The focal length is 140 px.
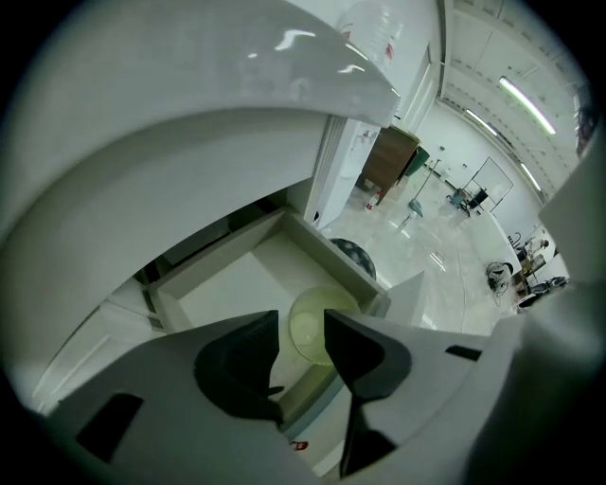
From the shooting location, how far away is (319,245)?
0.226 metres

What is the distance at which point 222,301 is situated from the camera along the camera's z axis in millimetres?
181

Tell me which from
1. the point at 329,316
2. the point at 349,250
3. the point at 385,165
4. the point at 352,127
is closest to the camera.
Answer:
the point at 329,316

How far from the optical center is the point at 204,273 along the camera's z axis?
0.178m

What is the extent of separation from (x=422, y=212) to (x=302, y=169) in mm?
2294

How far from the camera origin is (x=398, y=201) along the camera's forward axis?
1.600 m

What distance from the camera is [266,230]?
0.234m

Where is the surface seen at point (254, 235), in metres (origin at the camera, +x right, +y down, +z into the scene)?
(-0.076, -0.010, 0.216)

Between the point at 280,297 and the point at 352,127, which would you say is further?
the point at 352,127

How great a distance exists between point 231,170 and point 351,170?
772 millimetres

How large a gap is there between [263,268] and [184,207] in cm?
15.7

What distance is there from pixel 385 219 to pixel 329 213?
769mm

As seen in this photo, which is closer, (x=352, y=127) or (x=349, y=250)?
(x=352, y=127)

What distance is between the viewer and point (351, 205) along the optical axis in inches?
50.98

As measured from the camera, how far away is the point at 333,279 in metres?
0.237

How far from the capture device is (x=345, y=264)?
0.208m

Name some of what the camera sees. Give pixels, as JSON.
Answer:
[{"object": "green dish", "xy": [318, 341]}]

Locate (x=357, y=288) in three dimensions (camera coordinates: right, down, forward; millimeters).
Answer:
(86, 74, 211)
